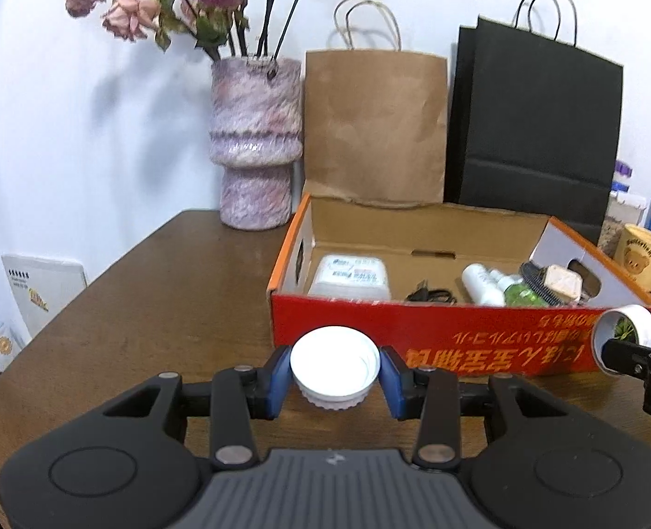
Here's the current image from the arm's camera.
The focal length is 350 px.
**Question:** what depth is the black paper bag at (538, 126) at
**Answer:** 37.8 centimeters, roughly.

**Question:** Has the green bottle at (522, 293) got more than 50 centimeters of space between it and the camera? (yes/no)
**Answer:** no

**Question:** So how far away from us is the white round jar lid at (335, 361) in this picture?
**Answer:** Somewhere near 13.4 centimeters.

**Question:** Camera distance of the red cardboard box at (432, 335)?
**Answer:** It's about 21.2 centimeters away.

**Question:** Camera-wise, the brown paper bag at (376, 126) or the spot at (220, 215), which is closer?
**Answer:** The brown paper bag at (376, 126), I think.

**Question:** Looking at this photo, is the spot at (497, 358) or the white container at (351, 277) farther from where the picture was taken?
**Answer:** I think the white container at (351, 277).

